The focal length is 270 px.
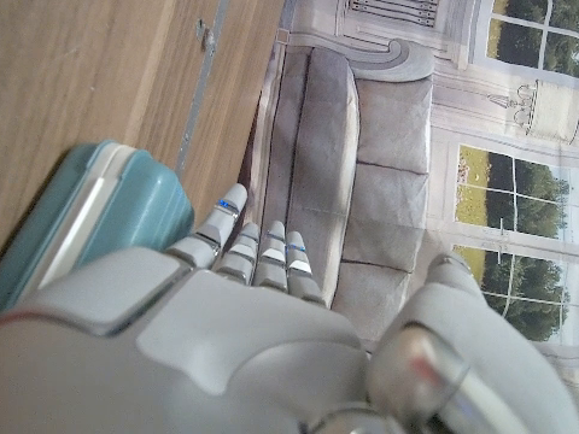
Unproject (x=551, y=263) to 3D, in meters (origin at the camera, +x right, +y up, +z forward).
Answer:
(0.549, -0.090, 0.498)

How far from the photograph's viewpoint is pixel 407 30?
0.559m

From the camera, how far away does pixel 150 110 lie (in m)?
0.211

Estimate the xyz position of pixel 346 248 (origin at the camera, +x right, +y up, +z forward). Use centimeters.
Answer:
(12.3, -6.3, 55.2)

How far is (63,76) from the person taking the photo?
0.139 metres

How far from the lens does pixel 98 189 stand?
14.0 cm

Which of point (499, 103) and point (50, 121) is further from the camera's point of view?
point (499, 103)

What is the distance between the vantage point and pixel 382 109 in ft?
1.765

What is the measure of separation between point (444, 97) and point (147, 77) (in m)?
0.572

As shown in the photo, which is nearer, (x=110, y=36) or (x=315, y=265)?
(x=110, y=36)

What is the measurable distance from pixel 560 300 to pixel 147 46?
30.57 inches

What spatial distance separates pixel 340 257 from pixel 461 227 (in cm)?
25.0

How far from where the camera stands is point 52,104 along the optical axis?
5.44 inches

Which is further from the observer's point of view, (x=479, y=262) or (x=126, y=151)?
(x=479, y=262)

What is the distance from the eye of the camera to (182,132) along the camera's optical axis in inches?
10.61

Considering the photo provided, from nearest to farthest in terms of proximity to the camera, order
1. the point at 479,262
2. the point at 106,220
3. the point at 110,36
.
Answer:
the point at 106,220 → the point at 110,36 → the point at 479,262

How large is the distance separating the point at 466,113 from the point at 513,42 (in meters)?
0.186

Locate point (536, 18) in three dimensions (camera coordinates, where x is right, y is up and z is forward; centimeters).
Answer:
(54.5, 40.4, 54.5)

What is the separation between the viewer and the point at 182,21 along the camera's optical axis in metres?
0.223

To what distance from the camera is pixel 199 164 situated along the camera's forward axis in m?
0.334

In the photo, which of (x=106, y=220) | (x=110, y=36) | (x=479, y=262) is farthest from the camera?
(x=479, y=262)

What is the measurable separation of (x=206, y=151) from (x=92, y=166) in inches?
8.18

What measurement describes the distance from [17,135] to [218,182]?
0.303m
